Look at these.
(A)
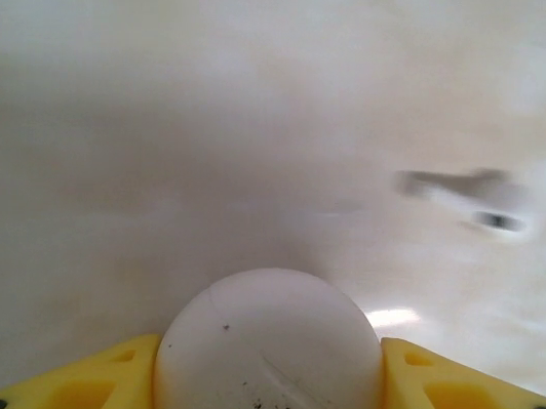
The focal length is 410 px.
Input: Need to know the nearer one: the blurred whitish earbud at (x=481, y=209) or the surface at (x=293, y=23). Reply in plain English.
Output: It's the surface at (x=293, y=23).
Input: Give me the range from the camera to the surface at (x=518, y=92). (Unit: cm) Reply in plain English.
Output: I'd say 11.2 centimeters.
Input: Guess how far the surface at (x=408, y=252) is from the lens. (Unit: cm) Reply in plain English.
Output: It's 11.0 centimeters away.
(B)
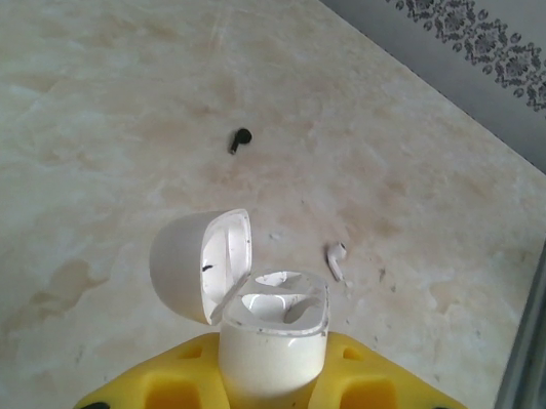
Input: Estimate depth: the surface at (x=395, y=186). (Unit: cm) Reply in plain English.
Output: 44.1 centimeters.
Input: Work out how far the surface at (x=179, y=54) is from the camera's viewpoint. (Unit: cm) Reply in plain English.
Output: 44.5 centimeters from the camera.
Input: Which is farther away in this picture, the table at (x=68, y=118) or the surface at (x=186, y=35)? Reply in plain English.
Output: The surface at (x=186, y=35) is the farther one.
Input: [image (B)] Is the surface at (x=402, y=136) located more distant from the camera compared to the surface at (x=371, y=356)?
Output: Yes.
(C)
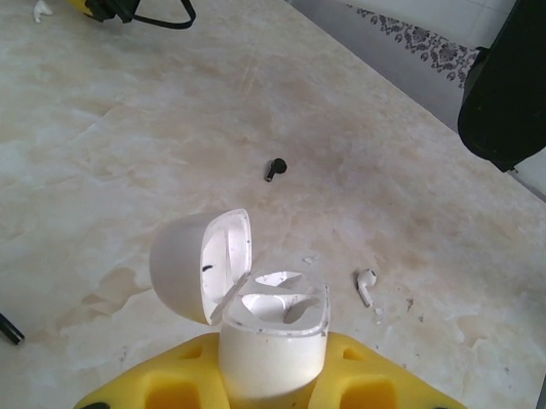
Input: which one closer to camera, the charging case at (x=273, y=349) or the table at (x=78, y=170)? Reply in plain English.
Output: The charging case, it seems.
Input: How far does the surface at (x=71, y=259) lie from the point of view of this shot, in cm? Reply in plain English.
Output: Estimated at 26.9 centimeters.
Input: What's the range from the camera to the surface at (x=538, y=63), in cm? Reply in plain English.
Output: 25.4 centimeters.
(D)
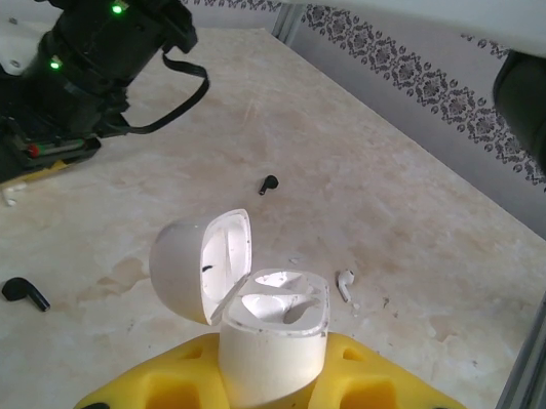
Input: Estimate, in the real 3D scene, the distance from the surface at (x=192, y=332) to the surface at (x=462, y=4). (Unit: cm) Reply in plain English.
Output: Best guess: 27.0 centimeters.
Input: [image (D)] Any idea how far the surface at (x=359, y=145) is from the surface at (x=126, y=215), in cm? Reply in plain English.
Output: Best guess: 40.3 centimeters.
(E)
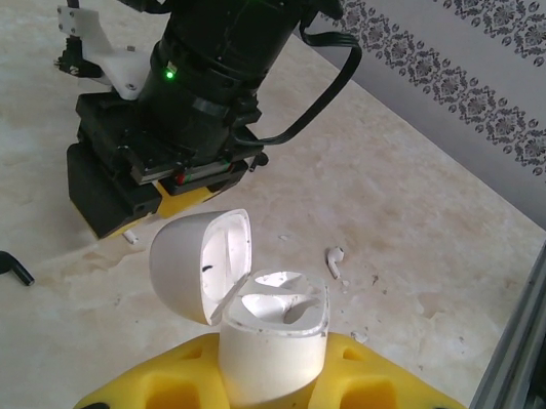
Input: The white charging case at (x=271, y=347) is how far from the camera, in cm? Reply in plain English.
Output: I'd estimate 6.7 centimeters.
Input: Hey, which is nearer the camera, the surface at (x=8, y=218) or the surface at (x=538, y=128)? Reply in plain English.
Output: Going with the surface at (x=8, y=218).
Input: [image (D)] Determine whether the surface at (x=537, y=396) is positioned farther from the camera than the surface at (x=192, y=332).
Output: Yes.
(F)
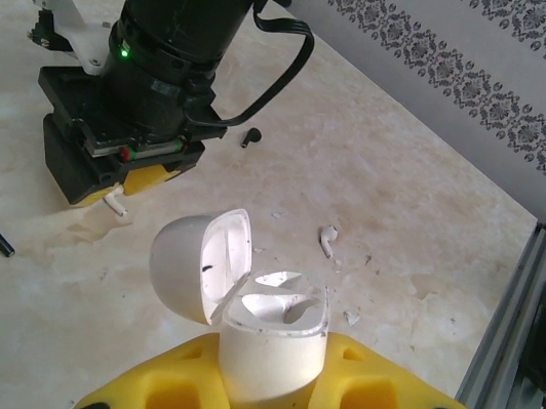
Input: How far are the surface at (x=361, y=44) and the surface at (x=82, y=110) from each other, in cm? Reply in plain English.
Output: Just about 70.6 centimeters.
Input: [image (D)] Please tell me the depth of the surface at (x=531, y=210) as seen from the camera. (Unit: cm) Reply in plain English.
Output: Somewhere near 70.6 centimeters.
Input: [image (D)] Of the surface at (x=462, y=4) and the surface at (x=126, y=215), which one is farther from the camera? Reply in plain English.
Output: The surface at (x=126, y=215) is further away.
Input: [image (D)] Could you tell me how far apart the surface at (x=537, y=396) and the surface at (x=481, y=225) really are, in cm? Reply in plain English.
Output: I'd say 26.5 centimeters.
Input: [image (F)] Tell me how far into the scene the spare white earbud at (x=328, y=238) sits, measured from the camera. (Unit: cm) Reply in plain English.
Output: Depth: 38.8 centimeters.
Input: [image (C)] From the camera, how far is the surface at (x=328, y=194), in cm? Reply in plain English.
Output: 42.1 centimeters.
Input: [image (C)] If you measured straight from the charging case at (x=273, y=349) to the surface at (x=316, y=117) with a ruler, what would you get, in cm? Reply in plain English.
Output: ~47.9 centimeters
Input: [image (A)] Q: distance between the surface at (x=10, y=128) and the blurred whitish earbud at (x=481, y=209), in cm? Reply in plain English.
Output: Approximately 11.8 centimeters.
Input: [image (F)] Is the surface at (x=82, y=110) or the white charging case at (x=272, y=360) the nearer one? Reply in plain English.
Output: Pretty sure it's the white charging case at (x=272, y=360).
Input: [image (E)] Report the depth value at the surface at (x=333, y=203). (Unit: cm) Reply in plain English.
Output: That's 46.9 centimeters.
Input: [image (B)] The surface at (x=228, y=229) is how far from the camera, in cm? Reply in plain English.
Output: That's 9.4 centimeters.
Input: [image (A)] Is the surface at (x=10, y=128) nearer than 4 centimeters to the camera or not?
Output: No.
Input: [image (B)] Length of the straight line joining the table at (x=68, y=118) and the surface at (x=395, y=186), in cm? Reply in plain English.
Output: Roughly 32.6 centimeters.
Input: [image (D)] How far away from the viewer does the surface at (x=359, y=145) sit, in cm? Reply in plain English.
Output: 64.2 centimeters, roughly.
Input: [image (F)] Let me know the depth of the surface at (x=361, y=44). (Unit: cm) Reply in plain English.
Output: Its depth is about 81.1 centimeters.
